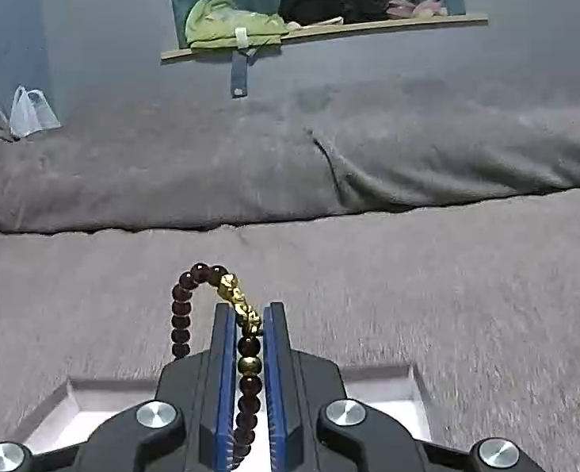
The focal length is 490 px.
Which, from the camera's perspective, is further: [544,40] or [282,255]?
[544,40]

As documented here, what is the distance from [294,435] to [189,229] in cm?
79.0

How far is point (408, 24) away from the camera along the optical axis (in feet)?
7.078

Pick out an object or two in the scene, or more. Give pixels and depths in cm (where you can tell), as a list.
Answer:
- dark red bead bracelet (181, 316)
- tray (85, 396): 38.4 cm

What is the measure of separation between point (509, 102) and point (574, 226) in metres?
0.579

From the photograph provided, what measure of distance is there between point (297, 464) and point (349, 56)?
2.358m

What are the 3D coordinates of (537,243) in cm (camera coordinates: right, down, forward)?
(31.4, 1.3, 56.3)

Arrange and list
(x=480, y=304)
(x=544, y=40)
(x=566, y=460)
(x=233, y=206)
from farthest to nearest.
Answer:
(x=544, y=40), (x=233, y=206), (x=480, y=304), (x=566, y=460)

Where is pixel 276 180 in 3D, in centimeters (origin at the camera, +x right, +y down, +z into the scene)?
(-2.2, -9.3, 81.8)

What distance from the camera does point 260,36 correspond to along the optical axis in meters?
2.178

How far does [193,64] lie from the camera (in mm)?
2282

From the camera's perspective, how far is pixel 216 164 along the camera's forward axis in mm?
870

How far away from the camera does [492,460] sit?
6.8 centimetres

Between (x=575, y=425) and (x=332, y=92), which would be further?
(x=332, y=92)

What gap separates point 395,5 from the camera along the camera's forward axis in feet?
8.030

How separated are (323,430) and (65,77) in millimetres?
2712

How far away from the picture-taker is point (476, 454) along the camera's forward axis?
70mm

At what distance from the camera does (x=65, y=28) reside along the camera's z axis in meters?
2.248
